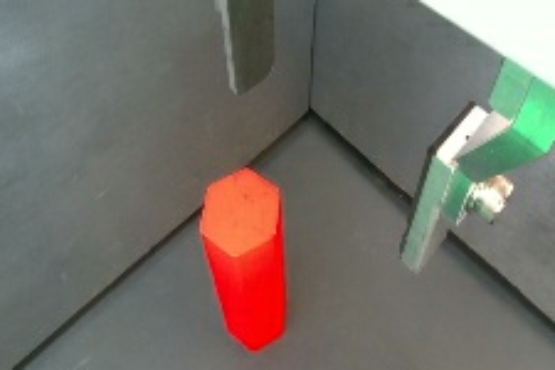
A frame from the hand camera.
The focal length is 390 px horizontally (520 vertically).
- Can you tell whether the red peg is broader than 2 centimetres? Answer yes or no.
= yes
